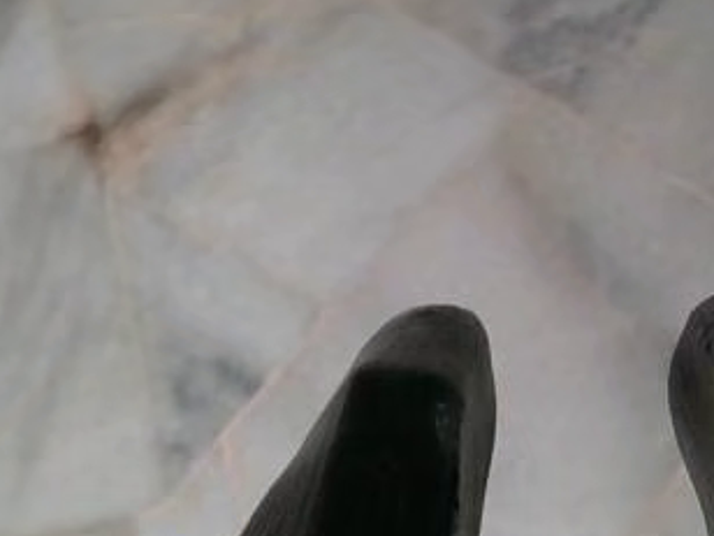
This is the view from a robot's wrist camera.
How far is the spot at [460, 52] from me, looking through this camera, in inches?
29.1 in
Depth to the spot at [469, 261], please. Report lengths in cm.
70.9 cm
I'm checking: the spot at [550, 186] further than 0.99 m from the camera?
No
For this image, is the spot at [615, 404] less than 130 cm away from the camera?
Yes
